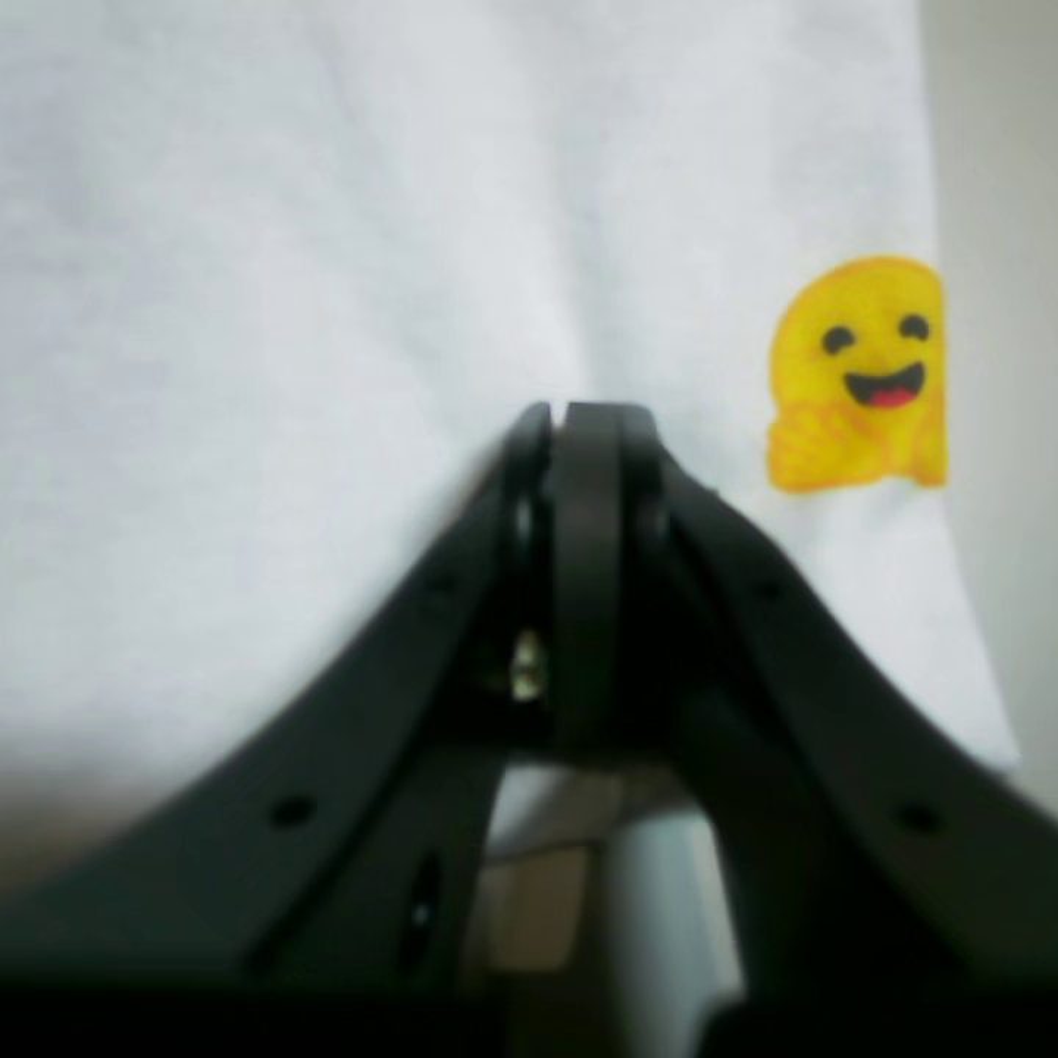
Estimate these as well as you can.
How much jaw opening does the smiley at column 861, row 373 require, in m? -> 0.031 metres
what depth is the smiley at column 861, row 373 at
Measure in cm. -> 13.5 centimetres
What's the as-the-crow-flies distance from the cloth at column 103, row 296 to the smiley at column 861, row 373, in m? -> 0.117 metres
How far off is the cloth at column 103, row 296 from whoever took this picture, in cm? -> 11.4 centimetres
